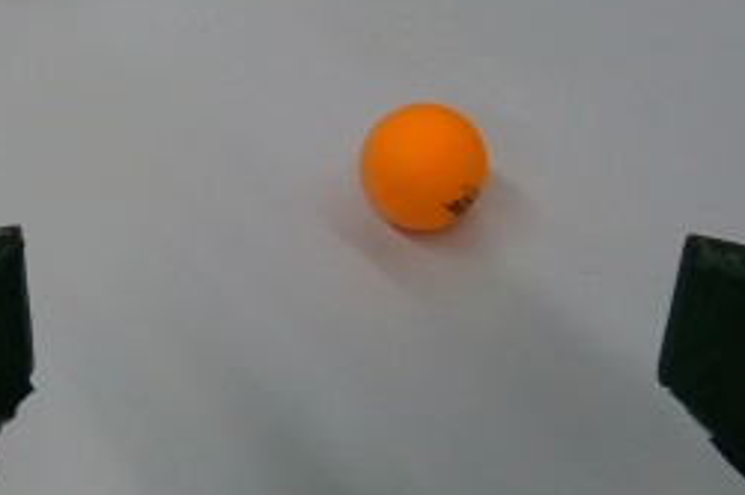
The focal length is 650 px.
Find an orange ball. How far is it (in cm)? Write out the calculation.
Location: (424, 168)
Opposite edges: (379, 216), (464, 116)
Apparent size = √((464 - 379)² + (216 - 116)²) = 131 px
True size ≈ 4.1 cm
Depth = focal length × true size / apparent size = 650 × 4.1 / 131 = 20.3 cm
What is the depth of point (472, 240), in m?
0.213
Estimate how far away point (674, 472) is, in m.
0.164
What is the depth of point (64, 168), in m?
0.250
